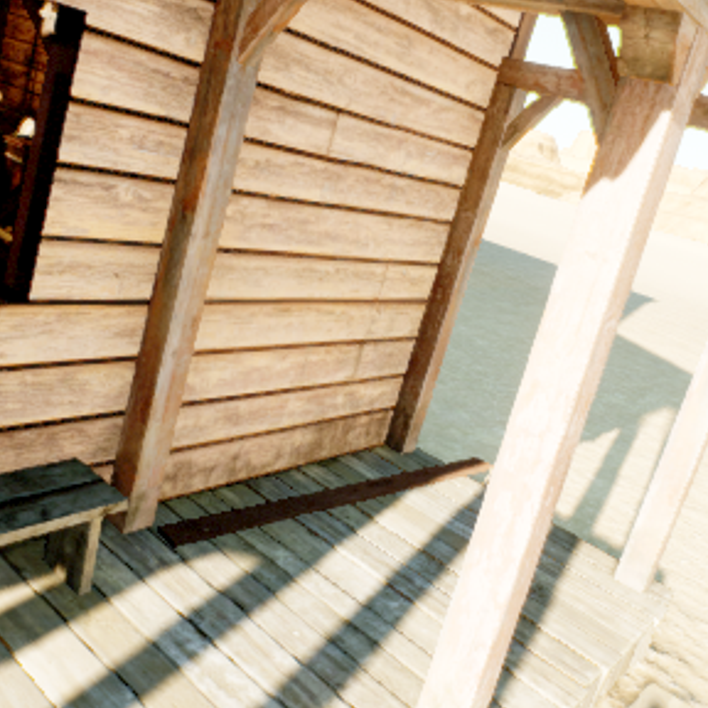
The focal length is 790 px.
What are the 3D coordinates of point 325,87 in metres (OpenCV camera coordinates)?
(-0.15, -1.36, 3.88)

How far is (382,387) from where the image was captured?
5453 millimetres

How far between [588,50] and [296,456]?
326cm

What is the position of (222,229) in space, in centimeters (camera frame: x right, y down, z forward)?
(-63, -61, 373)

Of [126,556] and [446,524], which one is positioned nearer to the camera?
[126,556]

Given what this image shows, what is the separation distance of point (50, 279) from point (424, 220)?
2.61 m

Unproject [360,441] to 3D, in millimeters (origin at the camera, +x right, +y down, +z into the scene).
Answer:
(38, 580, 5503)

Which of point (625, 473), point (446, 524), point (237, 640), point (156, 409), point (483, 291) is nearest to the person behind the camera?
point (237, 640)

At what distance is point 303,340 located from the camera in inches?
180

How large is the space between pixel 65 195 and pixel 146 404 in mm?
1053

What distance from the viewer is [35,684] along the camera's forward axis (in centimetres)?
282

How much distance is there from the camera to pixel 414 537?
4578mm

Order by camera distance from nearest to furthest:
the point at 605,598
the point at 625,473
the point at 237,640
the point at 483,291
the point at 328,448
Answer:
1. the point at 237,640
2. the point at 605,598
3. the point at 328,448
4. the point at 625,473
5. the point at 483,291

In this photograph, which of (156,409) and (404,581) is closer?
(156,409)

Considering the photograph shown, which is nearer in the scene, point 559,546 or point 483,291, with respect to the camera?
point 559,546

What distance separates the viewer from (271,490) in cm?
460

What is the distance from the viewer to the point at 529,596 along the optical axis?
4.33 m

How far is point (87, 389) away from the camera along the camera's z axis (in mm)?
3491

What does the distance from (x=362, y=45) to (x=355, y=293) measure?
4.83 feet

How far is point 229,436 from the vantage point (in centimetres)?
439

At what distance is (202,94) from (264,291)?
3.84 feet

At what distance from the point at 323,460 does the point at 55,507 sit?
2363 mm

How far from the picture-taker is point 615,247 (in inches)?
89.0
